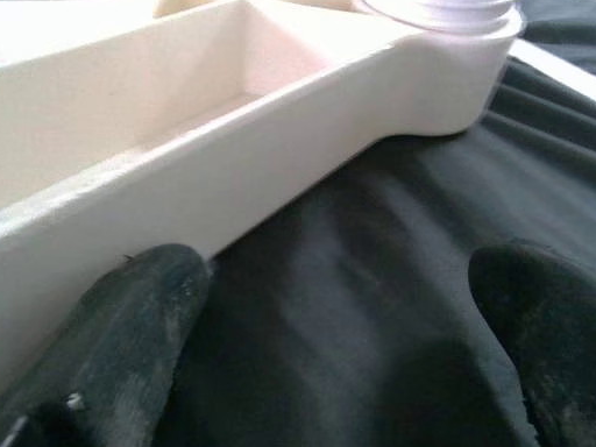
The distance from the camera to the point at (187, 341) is 10.1 centimetres.
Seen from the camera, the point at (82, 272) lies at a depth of 7.7 centimetres.
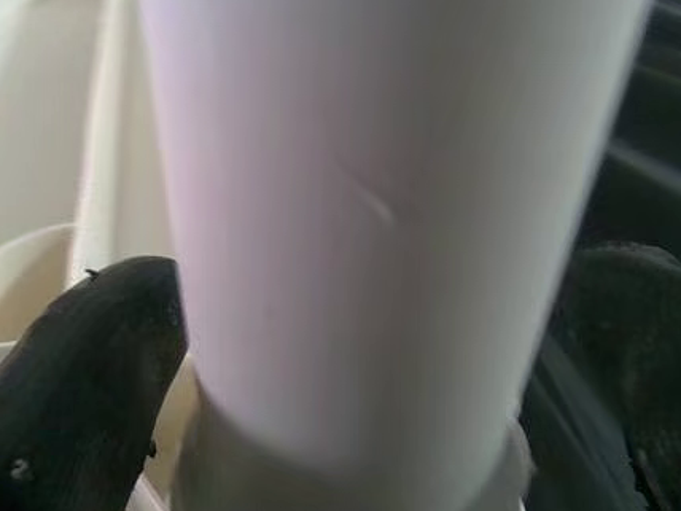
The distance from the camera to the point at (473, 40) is 5.0 centimetres.
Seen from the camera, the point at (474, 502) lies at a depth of 7.8 centimetres.
